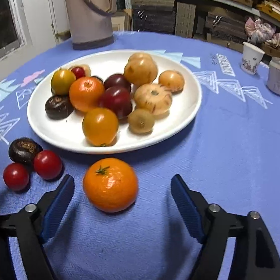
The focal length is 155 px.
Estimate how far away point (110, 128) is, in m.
0.149
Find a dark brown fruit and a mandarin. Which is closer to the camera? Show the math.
Dark brown fruit: pixel (24, 149), depth ≈ 14.5 cm
Mandarin: pixel (110, 184), depth ≈ 10.8 cm
Compare the depths: 10.8 < 14.5
Answer: mandarin
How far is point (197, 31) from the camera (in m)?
1.172
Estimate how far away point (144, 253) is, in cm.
10.0
